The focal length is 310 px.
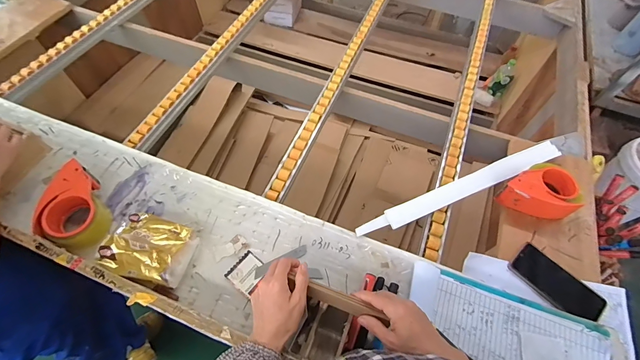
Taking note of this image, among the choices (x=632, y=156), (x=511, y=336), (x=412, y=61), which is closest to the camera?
(x=511, y=336)

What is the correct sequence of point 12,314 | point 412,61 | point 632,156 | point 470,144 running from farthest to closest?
point 412,61
point 632,156
point 470,144
point 12,314

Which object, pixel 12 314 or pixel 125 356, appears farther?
pixel 125 356

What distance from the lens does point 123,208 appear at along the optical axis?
62.3 cm

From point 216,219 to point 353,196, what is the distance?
29.68 inches

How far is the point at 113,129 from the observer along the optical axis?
1344 mm

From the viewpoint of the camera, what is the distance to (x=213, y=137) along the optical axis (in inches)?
50.47

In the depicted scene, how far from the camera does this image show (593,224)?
2.167 feet

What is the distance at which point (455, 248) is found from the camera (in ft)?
3.748

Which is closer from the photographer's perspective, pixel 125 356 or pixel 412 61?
pixel 125 356

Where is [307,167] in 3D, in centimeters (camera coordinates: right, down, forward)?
(-5.2, -5.4, 133.7)

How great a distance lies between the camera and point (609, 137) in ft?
5.966

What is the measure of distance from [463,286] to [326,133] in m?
1.015

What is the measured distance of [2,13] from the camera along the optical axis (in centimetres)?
95.2

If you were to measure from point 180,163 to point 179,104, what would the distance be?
0.401 m

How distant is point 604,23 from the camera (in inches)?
76.55

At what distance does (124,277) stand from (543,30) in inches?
59.33

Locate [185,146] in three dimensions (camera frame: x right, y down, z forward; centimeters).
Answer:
(-53.0, -13.0, 122.8)

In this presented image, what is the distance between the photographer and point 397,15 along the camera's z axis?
250.7cm

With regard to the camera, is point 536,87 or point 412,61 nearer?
point 536,87

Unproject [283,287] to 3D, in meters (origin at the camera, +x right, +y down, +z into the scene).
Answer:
(-0.052, 0.151, 0.438)

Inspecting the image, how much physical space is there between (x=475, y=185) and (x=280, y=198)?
41.6cm

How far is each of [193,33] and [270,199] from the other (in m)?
1.587
